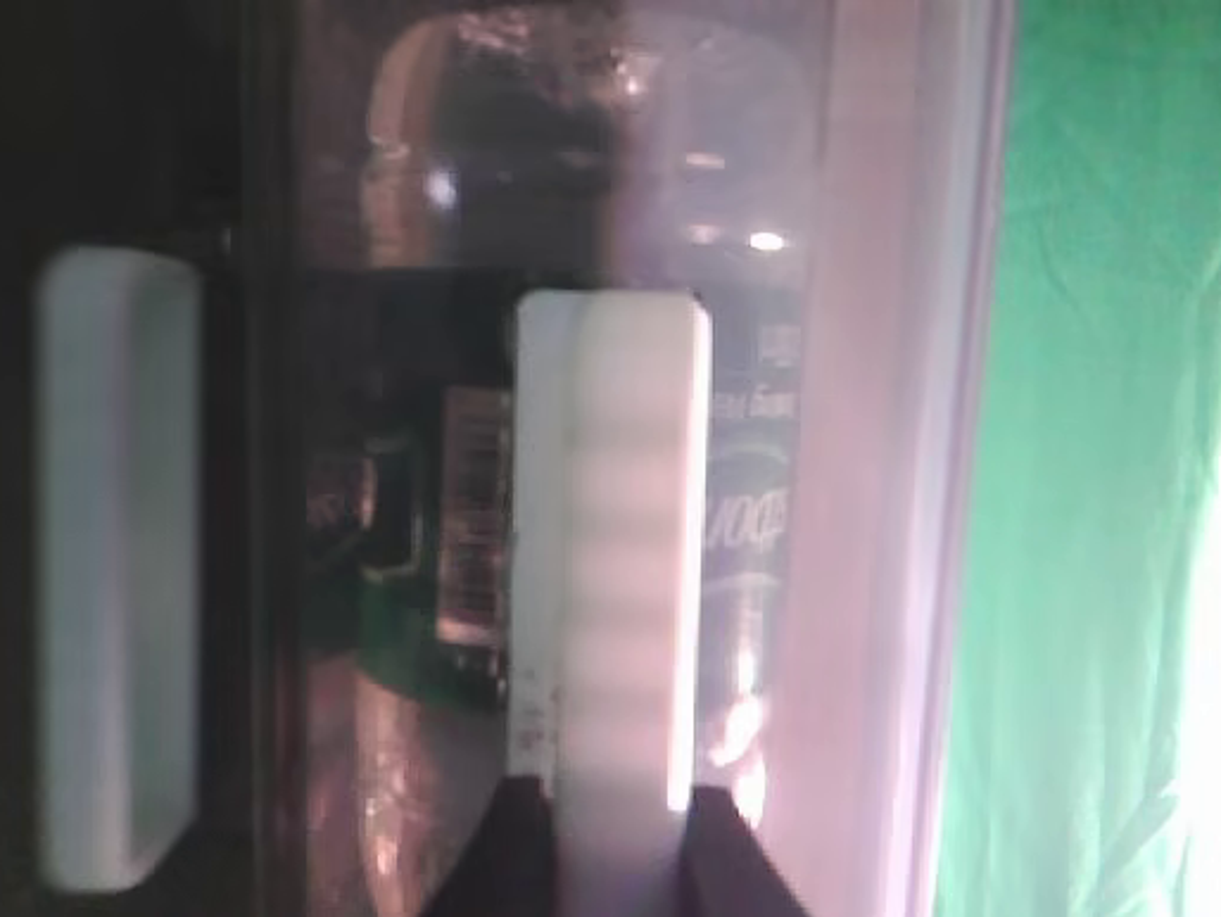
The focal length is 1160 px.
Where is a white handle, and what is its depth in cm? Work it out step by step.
Position in the image: (117, 355)
Opposite edges: (119, 250), (119, 889)
Span in the image = 889 - 250 = 639 px
Actual span ≈ 9.8 cm
Distance from the camera = focal length · actual span / span in the image = 1160 · 9.8 / 639 = 17.8 cm
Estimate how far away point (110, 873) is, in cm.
17.6
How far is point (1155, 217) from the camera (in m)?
0.409
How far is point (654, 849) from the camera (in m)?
0.103
